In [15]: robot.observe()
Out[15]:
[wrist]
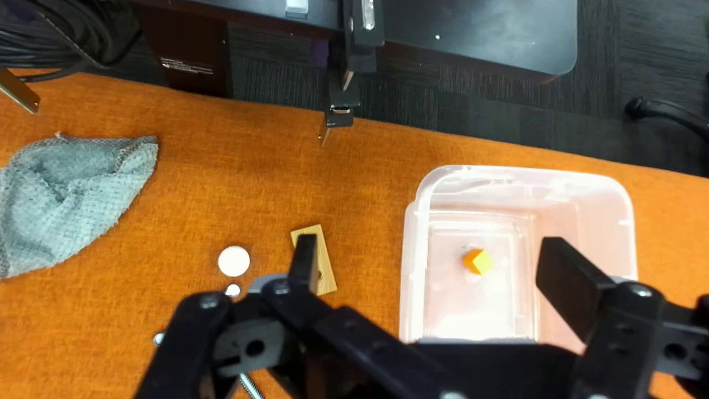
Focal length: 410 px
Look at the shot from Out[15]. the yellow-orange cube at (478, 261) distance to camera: 21.3 inches
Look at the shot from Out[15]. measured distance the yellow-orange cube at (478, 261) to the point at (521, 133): 28.5 inches
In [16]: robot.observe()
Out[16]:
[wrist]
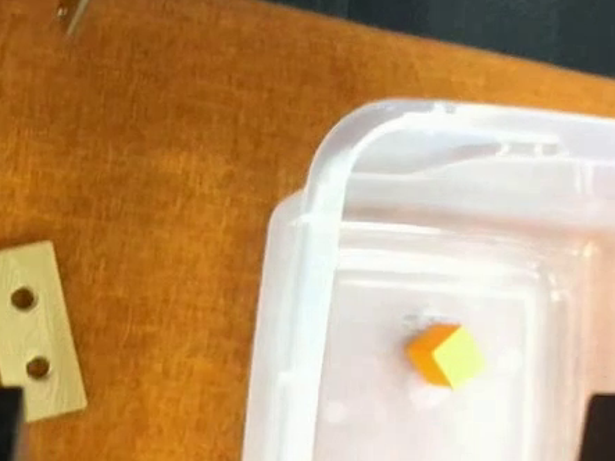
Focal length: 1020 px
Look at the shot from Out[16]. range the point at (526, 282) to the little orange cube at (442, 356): 3.2 inches
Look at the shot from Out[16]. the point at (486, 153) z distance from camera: 17.6 inches
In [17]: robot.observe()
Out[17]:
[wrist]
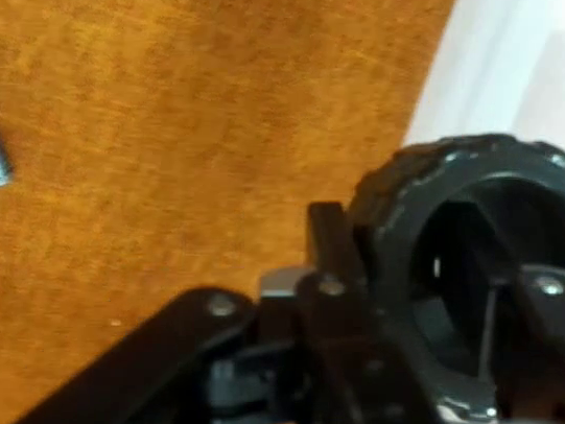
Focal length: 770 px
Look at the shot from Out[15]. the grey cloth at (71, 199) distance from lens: 17.8 inches
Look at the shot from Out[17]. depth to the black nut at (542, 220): 6.7 inches
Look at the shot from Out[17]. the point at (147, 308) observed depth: 14.7 inches
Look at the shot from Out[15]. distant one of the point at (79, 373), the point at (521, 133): The point at (521, 133)
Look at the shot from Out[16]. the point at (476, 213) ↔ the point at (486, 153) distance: 4.4 inches
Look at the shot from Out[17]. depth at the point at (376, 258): 6.1 inches
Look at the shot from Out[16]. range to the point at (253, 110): 22.1 inches
